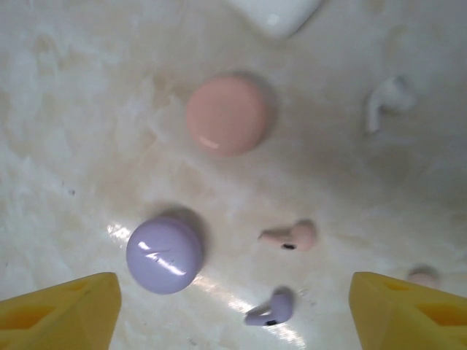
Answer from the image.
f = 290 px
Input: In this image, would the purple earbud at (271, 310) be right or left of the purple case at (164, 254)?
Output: right
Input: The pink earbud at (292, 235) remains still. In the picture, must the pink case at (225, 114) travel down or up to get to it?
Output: down
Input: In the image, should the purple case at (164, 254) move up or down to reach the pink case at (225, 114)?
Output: up
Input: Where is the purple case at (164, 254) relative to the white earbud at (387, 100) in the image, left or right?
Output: left
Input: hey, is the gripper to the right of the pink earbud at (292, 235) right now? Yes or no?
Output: No.
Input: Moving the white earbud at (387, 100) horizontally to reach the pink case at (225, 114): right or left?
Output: left
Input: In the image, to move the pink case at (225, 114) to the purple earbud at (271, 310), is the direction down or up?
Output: down
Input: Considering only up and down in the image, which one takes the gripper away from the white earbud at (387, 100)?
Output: down
